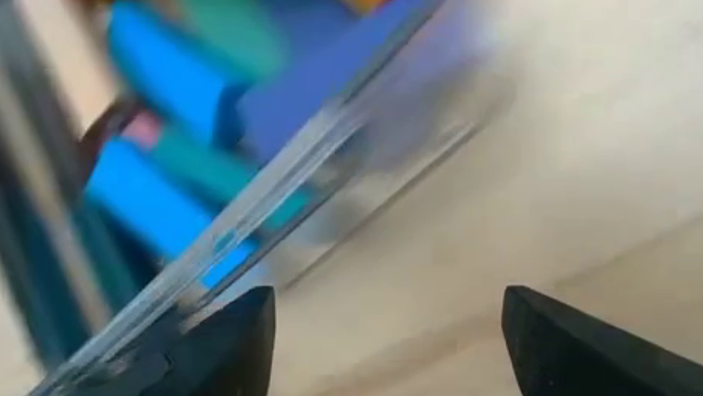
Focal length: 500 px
### Alignment to the blue block located at column 190, row 84, two components please: lateral and vertical.
(A) 6.4 cm right / 4.3 cm down (B) 6.4 cm left / 4.3 cm down (C) 6.4 cm right / 4.3 cm up (D) 6.4 cm left / 4.3 cm up
(D)

### In the direction the gripper is pointing, how far off is the blue block located at column 190, row 84?
(A) 5.0 cm (B) 8.8 cm (C) 2.8 cm
(B)

